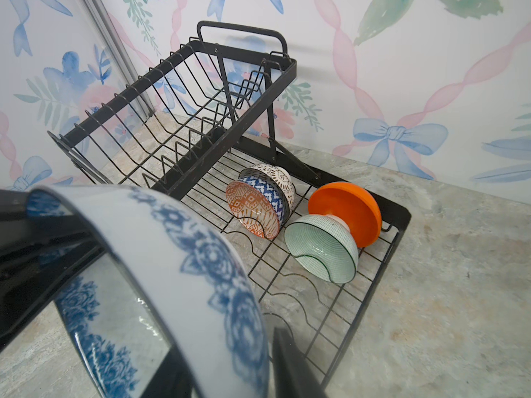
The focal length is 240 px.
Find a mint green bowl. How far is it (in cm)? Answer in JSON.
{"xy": [320, 242], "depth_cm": 36.7}
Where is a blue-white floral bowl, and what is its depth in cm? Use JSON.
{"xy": [178, 263], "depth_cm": 5.8}
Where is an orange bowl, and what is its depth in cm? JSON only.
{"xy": [343, 200], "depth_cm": 36.9}
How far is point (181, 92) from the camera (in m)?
0.668
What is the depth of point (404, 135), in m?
0.433
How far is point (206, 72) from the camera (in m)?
0.568
